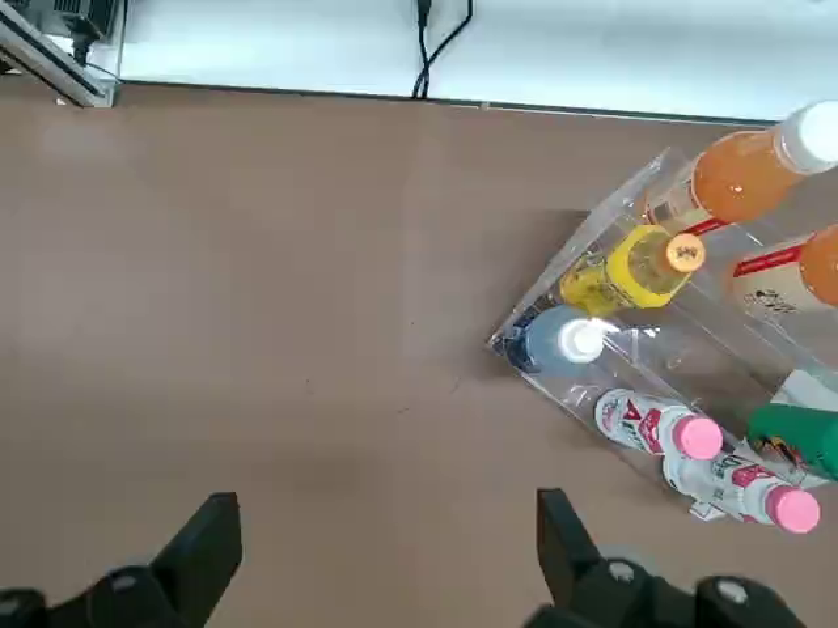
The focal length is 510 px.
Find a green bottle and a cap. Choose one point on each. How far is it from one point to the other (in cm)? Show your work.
Green bottle: pixel (801, 435), depth ≈ 48.6 cm
Cap: pixel (792, 509), depth ≈ 45.7 cm
Offset in the image plane ≈ 6.8 cm
Depth offset = 48.6 - 45.7 = 2.9 cm
Distance = √(offset in the image plane² + depth offset²) = √(6.8² + 2.9²) = 7.4 cm
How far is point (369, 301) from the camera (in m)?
0.668
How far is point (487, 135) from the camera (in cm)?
68.5
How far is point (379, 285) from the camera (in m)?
0.670
